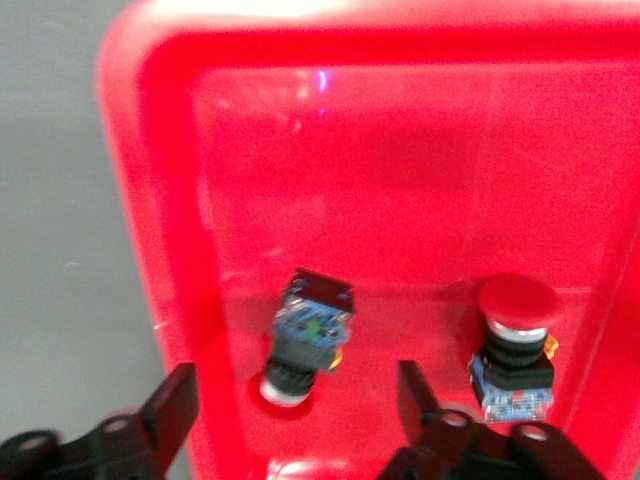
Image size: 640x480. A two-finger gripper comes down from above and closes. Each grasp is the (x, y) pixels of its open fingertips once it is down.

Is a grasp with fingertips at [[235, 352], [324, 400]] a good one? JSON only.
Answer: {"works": true}

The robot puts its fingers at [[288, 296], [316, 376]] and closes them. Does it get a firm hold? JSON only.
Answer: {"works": false, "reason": "too_narrow"}

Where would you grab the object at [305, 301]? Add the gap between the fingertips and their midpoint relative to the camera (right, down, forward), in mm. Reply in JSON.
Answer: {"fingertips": [[253, 323], [351, 353]], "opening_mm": 59, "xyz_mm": [-11, 54, 222]}

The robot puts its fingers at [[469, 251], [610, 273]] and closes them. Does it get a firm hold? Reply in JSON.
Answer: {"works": false, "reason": "misses"}

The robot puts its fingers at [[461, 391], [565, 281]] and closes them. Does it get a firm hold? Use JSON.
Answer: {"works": true}

